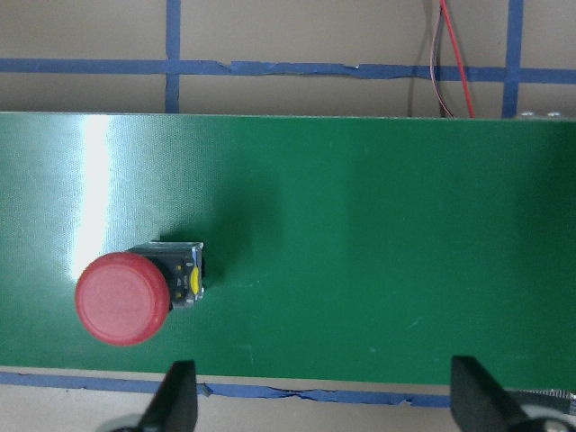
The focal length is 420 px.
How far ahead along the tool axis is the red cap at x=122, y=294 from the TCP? Approx. 0.017 m.
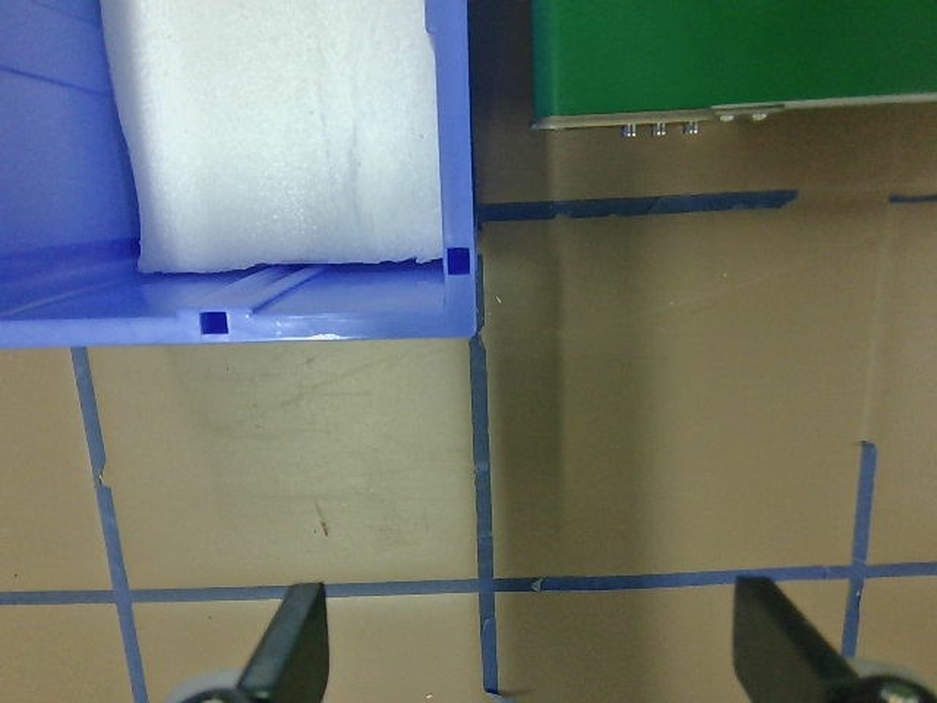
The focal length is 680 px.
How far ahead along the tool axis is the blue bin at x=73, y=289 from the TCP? Approx. 0.161 m.
